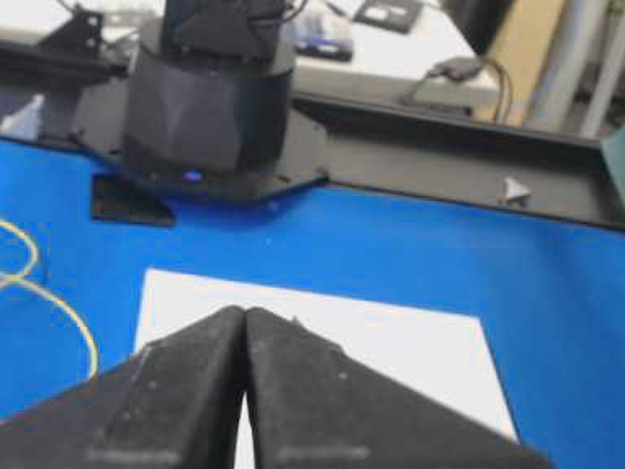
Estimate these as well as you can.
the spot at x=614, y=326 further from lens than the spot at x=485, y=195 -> no
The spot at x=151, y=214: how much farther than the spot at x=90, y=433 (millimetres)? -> 643
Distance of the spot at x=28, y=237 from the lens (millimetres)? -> 677
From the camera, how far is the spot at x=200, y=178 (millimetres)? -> 734
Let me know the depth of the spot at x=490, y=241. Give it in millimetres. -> 810
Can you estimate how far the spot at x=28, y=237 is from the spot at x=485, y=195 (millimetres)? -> 392
